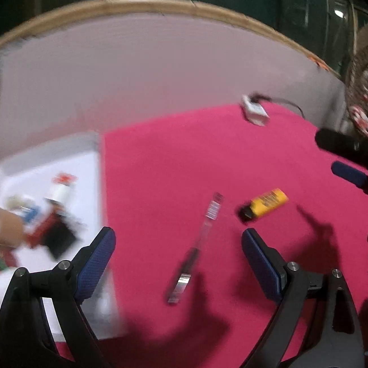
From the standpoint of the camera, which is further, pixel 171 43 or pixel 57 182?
pixel 171 43

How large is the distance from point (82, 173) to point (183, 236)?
19.0 centimetres

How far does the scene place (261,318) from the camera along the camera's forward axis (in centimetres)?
12.3

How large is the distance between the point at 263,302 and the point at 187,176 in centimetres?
19.7

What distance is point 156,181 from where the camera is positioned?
24.8 cm

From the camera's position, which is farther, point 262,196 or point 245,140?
point 245,140

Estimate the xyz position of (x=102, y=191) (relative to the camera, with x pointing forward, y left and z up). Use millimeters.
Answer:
(230, 117, -11)

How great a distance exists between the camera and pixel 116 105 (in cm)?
31.8

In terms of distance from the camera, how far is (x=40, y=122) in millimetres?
242

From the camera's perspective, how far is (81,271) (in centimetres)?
6.3

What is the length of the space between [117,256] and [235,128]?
34.5 centimetres

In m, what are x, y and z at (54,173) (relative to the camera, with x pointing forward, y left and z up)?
(0.245, 0.226, 0.018)

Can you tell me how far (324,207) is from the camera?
22.0cm

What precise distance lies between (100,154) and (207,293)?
27.4 cm

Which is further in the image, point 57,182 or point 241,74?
point 241,74

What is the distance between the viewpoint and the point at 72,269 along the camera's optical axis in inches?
2.50

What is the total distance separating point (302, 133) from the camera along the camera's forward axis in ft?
1.269
